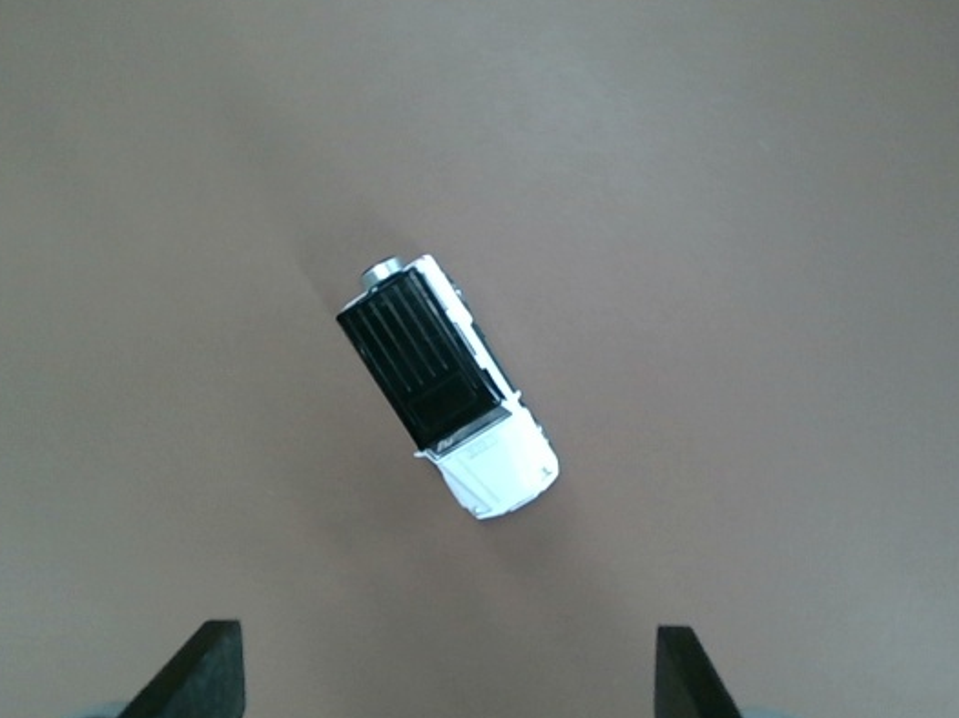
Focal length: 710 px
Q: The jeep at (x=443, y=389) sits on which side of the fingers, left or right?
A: left
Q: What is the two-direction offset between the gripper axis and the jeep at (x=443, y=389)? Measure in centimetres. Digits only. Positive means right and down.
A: [-1, -4]
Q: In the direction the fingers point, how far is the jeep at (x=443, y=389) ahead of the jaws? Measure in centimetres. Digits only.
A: 15
